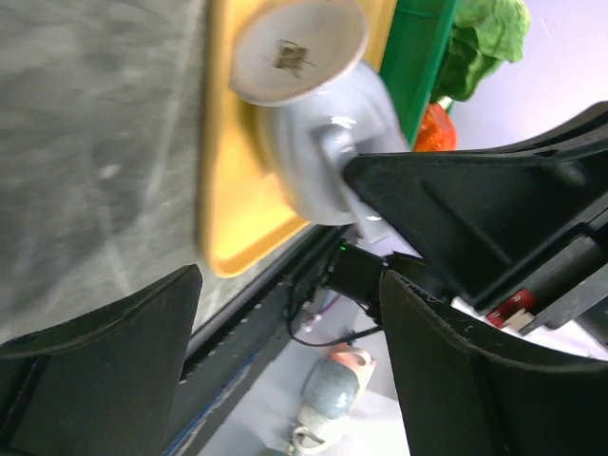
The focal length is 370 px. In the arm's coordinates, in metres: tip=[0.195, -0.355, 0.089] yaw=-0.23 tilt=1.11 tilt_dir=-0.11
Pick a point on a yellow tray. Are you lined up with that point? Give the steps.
Yellow tray: at (245, 220)
Spot straight below the gripper: (148, 216)
Error right in the picture ≈ 0.065 m
Error up in the picture ≈ -0.055 m
Picture right, in the arm's axes = (cos(yaw), sin(yaw)) = (cos(-0.23), sin(-0.23)) = (0.974, -0.228)
Picture up, in the arm's axes = (-sin(yaw), cos(yaw)) = (0.228, 0.974)
Move = error right × picture right + error up × picture up = 0.065 × (0.974, -0.228) + (-0.055) × (0.228, 0.974) = (0.051, -0.068) m
New position = tip + move = (0.195, -0.355) + (0.051, -0.068) = (0.246, -0.423) m
Distance to move = √(0.051² + (-0.068)²) = 0.085 m
Lined up (within 0.02 m)? 0.085 ≥ 0.02, so no
